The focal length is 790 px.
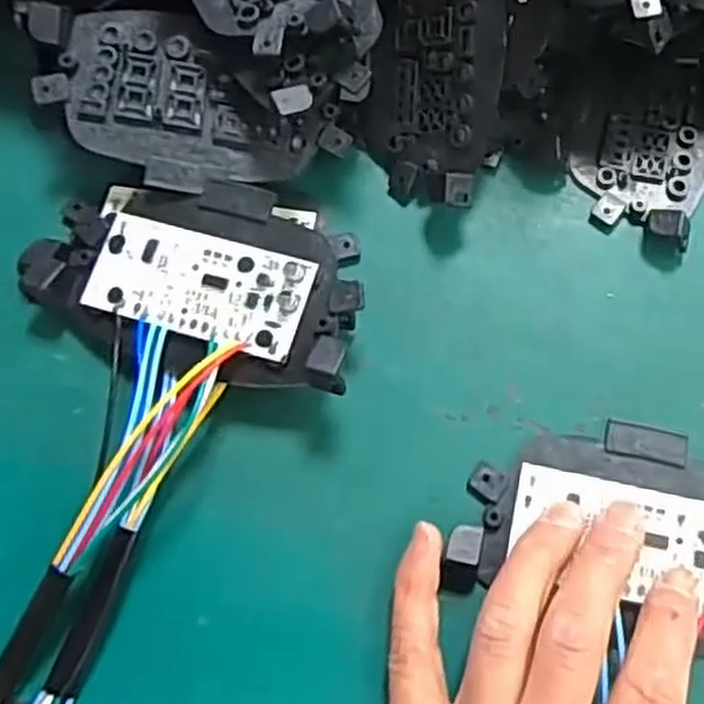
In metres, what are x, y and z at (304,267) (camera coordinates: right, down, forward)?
(-0.015, -0.030, 0.280)

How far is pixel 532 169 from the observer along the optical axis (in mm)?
307

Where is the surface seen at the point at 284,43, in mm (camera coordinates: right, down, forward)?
(-24, -111, 275)

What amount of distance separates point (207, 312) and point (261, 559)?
86mm

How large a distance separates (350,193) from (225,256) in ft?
0.186

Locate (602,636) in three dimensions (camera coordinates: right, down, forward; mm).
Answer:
(74, 82, 240)

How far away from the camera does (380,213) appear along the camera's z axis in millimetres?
312

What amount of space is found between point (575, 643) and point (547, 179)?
0.166 m

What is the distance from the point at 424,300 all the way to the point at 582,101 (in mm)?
107

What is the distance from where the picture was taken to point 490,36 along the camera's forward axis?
0.279 metres

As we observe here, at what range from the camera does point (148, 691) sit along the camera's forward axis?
0.290 m

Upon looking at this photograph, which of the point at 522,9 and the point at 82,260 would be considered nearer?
the point at 522,9

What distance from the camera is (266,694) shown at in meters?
0.285

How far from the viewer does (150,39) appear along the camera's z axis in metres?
0.301

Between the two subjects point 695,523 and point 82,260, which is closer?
point 695,523

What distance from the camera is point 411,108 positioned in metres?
0.301

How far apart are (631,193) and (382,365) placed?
11.9 cm

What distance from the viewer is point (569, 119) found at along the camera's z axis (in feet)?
1.009

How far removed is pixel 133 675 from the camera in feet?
0.956

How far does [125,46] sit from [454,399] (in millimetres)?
181
